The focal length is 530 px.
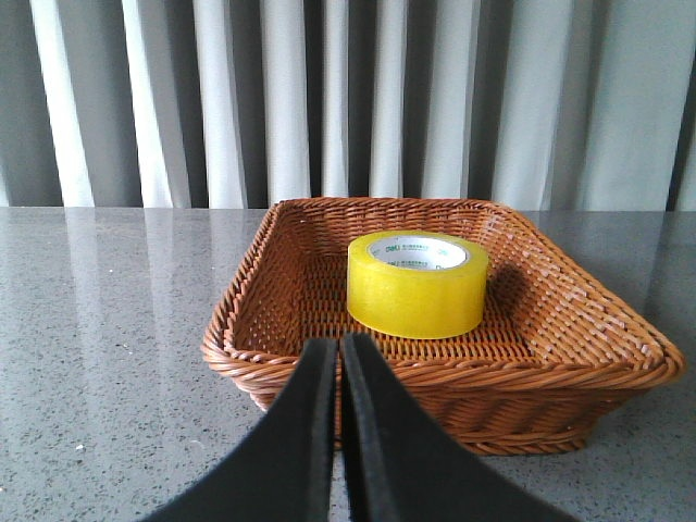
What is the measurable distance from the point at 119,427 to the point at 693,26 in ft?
2.642

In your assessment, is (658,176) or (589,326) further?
(658,176)

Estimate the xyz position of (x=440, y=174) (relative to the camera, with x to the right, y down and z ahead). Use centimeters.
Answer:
(13.6, -9.2, 78.4)

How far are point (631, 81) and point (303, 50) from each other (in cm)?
45.5

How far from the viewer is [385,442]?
0.236ft

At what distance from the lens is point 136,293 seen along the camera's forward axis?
49.4 cm

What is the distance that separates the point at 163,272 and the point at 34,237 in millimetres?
215

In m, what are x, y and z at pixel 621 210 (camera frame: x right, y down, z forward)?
(0.409, -0.040, 0.804)

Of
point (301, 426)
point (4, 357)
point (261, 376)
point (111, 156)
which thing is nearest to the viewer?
point (301, 426)

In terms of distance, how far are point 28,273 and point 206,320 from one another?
0.225 meters

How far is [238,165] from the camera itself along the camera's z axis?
76.4 cm

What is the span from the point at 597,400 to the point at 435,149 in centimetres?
55.3

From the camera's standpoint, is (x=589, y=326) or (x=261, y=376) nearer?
(x=261, y=376)

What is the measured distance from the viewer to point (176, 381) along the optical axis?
1.181 feet

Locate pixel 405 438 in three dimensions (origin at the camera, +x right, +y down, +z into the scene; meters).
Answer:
(0.008, 0.027, 0.073)

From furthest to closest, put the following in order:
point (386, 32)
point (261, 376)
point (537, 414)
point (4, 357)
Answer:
point (386, 32)
point (4, 357)
point (537, 414)
point (261, 376)

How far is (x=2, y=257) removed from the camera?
58.0 centimetres

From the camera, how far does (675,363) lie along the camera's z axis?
10.05 inches

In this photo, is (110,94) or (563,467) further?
(110,94)

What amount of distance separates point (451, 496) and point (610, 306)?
295mm

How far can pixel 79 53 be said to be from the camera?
0.711 meters

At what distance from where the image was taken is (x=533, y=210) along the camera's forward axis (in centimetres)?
80.1

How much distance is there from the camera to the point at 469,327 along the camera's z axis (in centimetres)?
40.6
